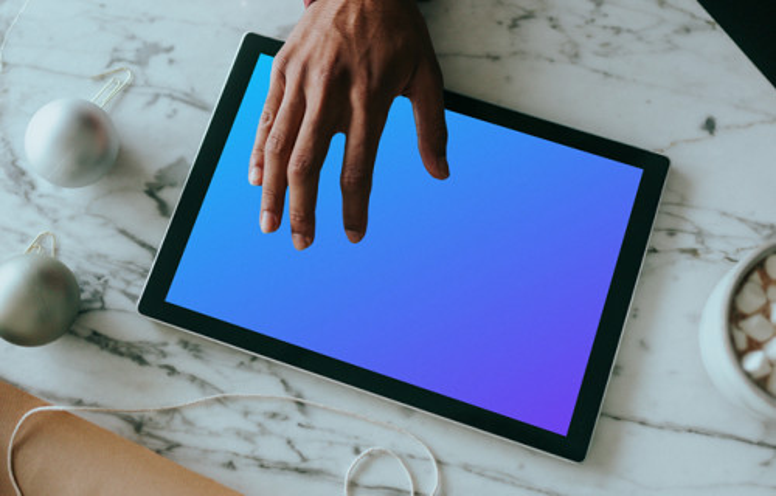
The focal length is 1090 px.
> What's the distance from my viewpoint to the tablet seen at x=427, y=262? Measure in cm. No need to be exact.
69cm
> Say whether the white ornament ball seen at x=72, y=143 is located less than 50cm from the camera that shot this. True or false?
False
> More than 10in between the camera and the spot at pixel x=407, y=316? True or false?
True
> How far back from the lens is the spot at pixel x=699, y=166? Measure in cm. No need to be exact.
71cm
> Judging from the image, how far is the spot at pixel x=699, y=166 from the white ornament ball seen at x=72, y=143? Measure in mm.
403mm
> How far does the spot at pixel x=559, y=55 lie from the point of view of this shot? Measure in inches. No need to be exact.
29in
